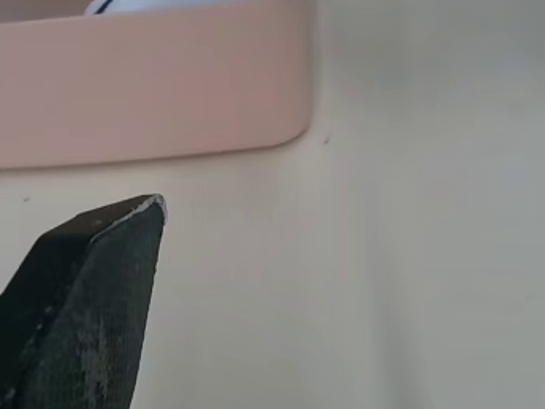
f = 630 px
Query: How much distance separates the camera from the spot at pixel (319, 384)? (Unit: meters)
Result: 0.251 m
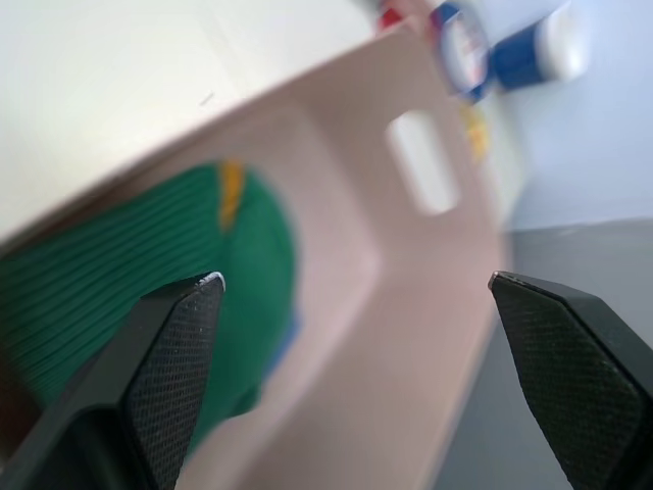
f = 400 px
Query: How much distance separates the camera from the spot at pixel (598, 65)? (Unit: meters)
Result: 0.473 m
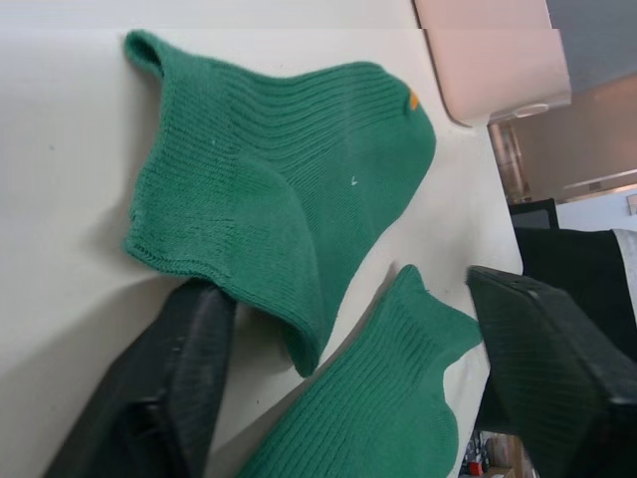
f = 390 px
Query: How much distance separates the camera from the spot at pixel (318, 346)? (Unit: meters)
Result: 0.112 m
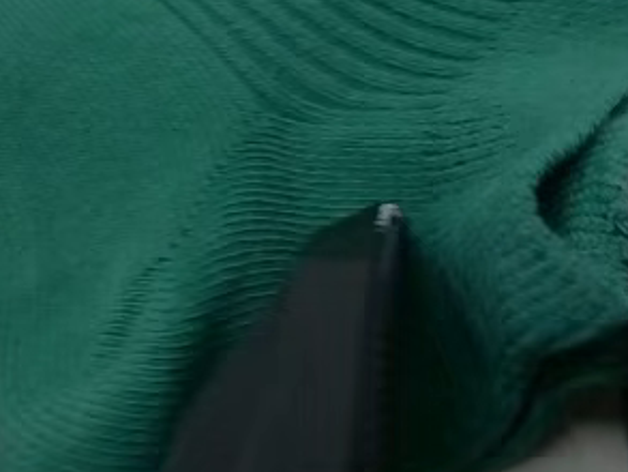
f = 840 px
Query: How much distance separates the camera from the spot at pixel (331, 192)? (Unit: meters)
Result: 0.101 m
